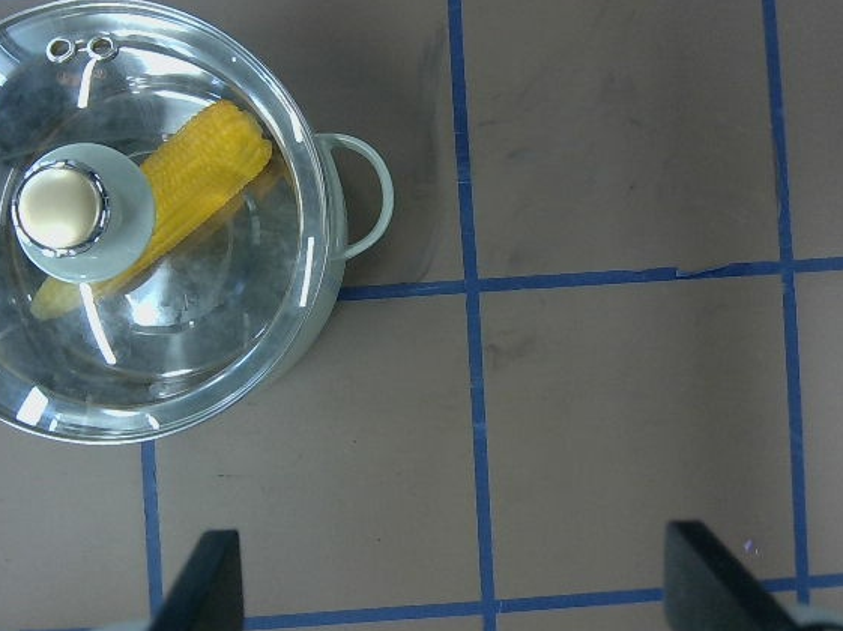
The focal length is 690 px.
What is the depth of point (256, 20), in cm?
51.0
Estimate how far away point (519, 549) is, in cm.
51.2
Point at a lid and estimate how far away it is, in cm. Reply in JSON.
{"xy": [39, 120], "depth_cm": 42.7}
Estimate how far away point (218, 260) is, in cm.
46.8
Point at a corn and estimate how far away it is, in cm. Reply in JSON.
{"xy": [220, 150], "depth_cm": 41.6}
